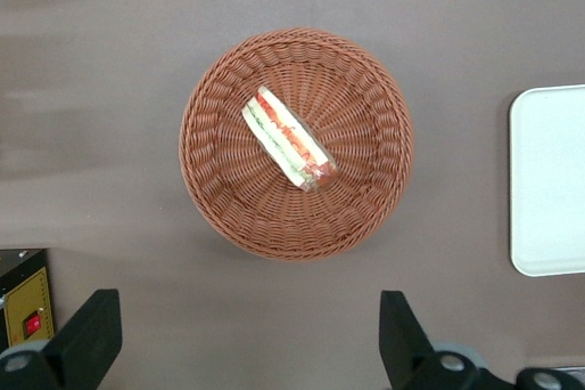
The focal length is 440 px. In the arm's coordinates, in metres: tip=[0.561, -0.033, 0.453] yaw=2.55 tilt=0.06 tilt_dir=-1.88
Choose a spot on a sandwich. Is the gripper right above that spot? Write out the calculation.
Sandwich: at (289, 141)
Going straight down, the gripper lands at: (281, 157)
Gap right in the image: about 0.012 m
Gap up in the image: about 0.030 m
Image right, in the arm's axes = (cos(yaw), sin(yaw)) = (cos(2.55), sin(2.55)) = (-0.830, 0.558)
Image up, in the arm's axes = (-sin(yaw), cos(yaw)) = (-0.558, -0.830)
Move = gap right * image right + gap up * image up = 0.012 * (-0.830, 0.558) + 0.030 * (-0.558, -0.830) = (-0.027, -0.018) m
New position = tip + move = (0.561, -0.033) + (-0.027, -0.018) = (0.534, -0.051) m
Length of the move = sqrt((-0.027)^2 + (-0.018)^2) = 0.032 m
Lined up (within 0.02 m)? 0.032 >= 0.02, so no
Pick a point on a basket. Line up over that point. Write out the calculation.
Basket: at (375, 104)
Going straight down, the gripper lands at: (281, 157)
Gap right in the image: about 0.123 m
Gap up in the image: about 0.072 m
Image right, in the arm's axes = (cos(yaw), sin(yaw)) = (cos(2.55), sin(2.55)) = (-0.830, 0.558)
Image up, in the arm's axes = (-sin(yaw), cos(yaw)) = (-0.558, -0.830)
Move = gap right * image right + gap up * image up = 0.123 * (-0.830, 0.558) + 0.072 * (-0.558, -0.830) = (-0.142, 0.009) m
New position = tip + move = (0.561, -0.033) + (-0.142, 0.009) = (0.419, -0.024) m
Length of the move = sqrt((-0.142)^2 + 0.009^2) = 0.142 m
Lined up already (within 0.02 m)? 0.142 >= 0.02, so no
